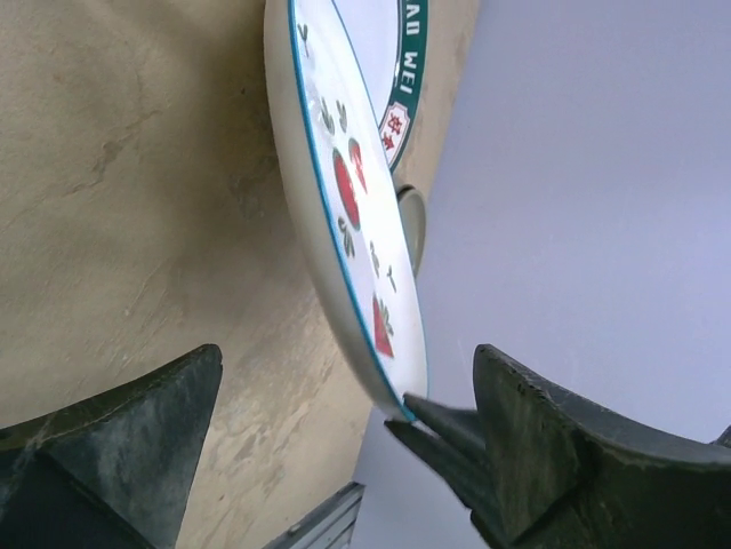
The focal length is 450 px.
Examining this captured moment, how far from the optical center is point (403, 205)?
1.397 feet

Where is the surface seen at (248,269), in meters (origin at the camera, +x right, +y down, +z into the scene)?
(-0.070, -0.005, 0.252)

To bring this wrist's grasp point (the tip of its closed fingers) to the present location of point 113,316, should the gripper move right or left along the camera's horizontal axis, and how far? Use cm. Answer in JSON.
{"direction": "left", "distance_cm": 9.5}

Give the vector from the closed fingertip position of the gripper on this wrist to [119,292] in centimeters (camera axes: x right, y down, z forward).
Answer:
(-9.2, -1.9, 2.7)

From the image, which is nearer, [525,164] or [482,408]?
[482,408]

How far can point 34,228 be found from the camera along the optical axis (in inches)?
5.53

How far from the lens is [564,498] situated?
80 millimetres

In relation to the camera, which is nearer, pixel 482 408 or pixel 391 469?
pixel 482 408

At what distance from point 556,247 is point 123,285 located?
0.50 metres

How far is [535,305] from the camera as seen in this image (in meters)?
0.55

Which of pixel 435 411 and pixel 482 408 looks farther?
pixel 435 411

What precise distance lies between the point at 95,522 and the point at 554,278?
0.55m

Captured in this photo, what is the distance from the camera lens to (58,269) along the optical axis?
0.15m

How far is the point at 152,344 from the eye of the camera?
0.20 metres

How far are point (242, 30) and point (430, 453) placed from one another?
20.3 cm

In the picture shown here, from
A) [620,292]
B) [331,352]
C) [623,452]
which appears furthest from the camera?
[620,292]

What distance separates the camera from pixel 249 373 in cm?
27.9

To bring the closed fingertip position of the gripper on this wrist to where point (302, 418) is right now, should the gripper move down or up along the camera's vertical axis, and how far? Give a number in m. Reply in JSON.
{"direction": "down", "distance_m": 0.091}

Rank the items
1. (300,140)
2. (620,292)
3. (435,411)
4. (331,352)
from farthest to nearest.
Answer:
(620,292) → (331,352) → (435,411) → (300,140)

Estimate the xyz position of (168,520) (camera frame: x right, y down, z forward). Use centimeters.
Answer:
(-4.9, 5.9, 10.7)

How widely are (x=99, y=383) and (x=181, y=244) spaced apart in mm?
66

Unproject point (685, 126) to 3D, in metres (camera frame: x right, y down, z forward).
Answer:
(0.386, -0.186, 0.539)

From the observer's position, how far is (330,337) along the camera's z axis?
1.261 feet

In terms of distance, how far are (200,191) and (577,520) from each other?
0.625ft

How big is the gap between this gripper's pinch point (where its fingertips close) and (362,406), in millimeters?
391

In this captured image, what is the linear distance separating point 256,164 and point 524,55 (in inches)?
20.66

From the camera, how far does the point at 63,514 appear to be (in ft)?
0.23
